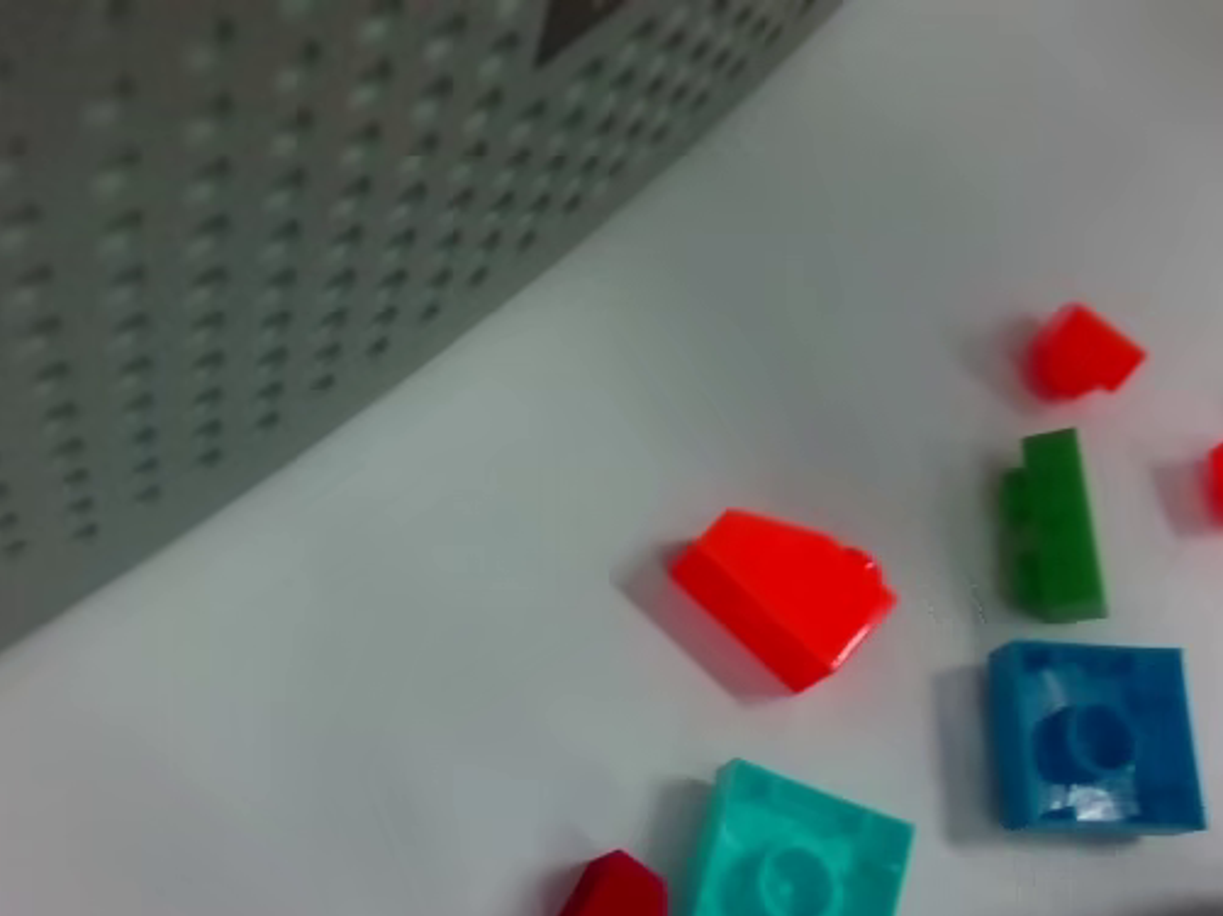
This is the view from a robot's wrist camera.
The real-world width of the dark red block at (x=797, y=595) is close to 3.1 cm.
